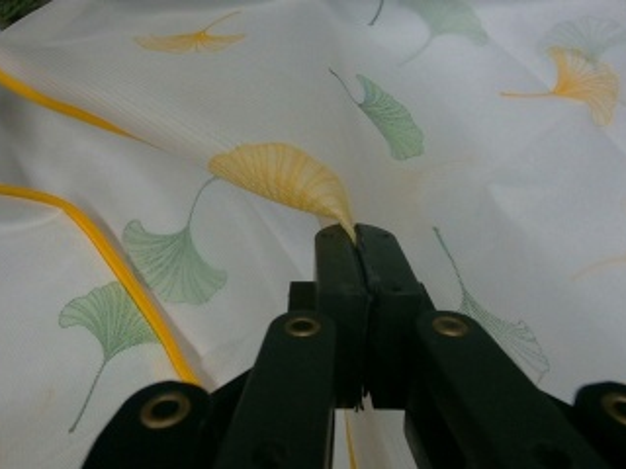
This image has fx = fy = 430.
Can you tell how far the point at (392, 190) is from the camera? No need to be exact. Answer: around 21 cm
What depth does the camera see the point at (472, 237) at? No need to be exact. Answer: around 20 cm
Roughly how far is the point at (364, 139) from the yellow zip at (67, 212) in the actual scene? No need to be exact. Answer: around 15 cm
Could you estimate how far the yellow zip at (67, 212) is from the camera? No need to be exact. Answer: around 20 cm
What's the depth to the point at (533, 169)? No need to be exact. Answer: around 21 cm
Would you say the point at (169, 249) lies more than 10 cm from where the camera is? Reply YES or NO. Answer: YES
